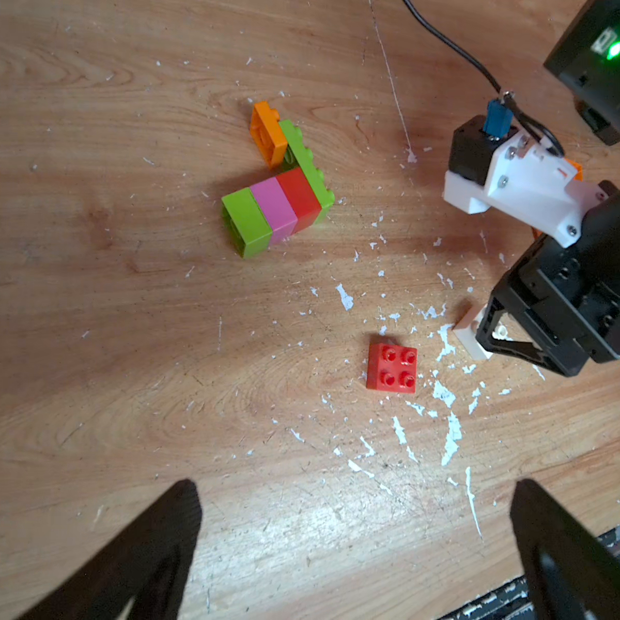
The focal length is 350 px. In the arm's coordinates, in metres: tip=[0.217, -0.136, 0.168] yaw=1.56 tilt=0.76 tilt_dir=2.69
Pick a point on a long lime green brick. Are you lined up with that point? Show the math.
Long lime green brick: pixel (298, 153)
Going straight down, the gripper lands at: (269, 427)
Gap right in the picture ≈ 0.007 m
Gap up in the picture ≈ 0.173 m
Picture right, in the arm's axes = (cos(yaw), sin(yaw)) = (cos(1.56), sin(1.56)) = (0.011, 1.000)
Picture up, in the arm's axes = (-sin(yaw), cos(yaw)) = (-1.000, 0.011)
Move = gap right · picture right + gap up · picture up = 0.007 · (0.011, 1.000) + 0.173 · (-1.000, 0.011) = (-0.173, 0.009) m
Target = tip + move = (0.217, -0.136) + (-0.173, 0.009) = (0.044, -0.127) m
Distance to move = √((-0.173)² + 0.009²) = 0.173 m
Lined up (within 0.02 m)? 0.173 ≥ 0.02, so no
